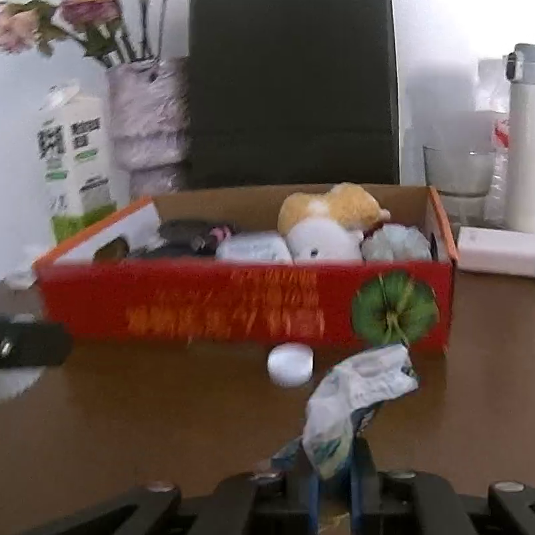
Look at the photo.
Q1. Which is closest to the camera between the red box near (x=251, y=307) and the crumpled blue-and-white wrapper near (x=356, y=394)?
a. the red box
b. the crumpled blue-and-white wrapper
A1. b

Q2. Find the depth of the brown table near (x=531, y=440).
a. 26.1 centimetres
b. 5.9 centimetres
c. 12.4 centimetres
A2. a

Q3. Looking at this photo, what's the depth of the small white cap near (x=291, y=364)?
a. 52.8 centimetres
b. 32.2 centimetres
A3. b

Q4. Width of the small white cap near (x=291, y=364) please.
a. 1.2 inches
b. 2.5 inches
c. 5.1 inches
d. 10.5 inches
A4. a

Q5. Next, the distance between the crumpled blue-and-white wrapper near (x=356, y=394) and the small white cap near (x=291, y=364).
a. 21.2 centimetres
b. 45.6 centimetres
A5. a

